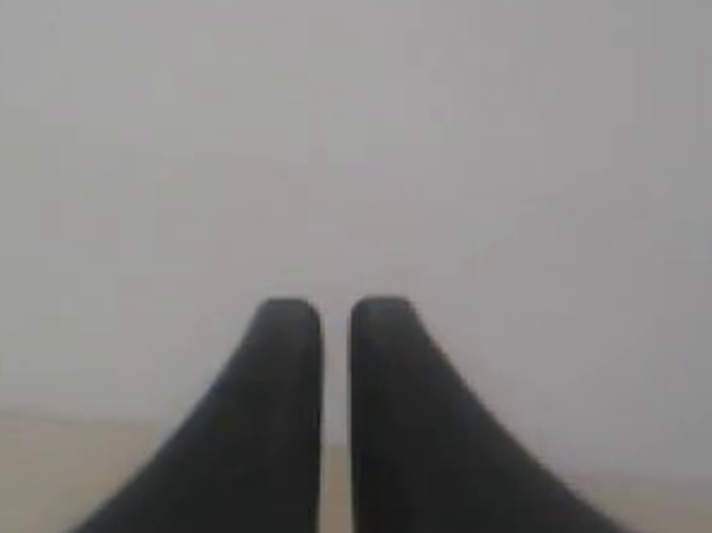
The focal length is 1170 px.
distance from camera to pixel 41,357 (centimetres): 72.8
range to pixel 180,228 (centimetres): 68.3
pixel 5,400 camera range (centimetres): 73.4
distance camera to pixel 395,53 (centimetres): 63.0
depth to pixel 627,259 (centimetres): 66.8
